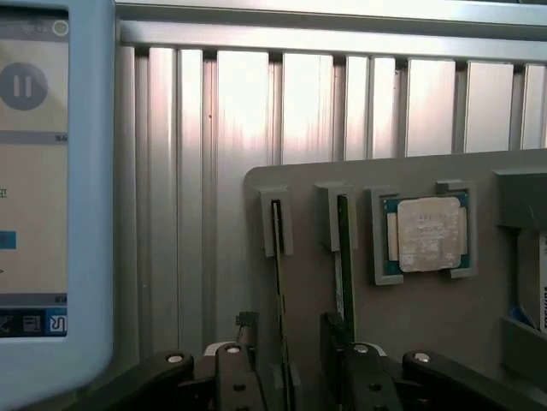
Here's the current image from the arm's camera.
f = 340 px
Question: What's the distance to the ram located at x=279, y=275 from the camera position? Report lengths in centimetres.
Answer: 18.3 cm.

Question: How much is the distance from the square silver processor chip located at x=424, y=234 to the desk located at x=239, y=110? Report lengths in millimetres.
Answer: 133 mm.

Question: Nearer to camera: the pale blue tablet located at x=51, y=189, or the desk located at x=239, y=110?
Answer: The pale blue tablet.

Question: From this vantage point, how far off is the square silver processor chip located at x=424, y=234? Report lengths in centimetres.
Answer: 19.7 cm.

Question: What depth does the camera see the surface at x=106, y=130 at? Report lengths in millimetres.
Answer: 170 mm.

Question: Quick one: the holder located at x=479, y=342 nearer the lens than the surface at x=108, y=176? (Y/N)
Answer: N.

